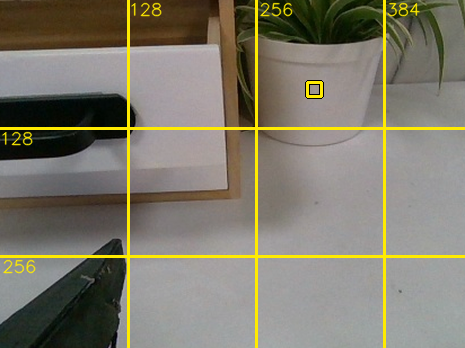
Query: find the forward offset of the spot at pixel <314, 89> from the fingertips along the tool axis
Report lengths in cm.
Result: approximately 38 centimetres
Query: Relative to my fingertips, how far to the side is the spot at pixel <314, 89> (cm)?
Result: right 5 centimetres
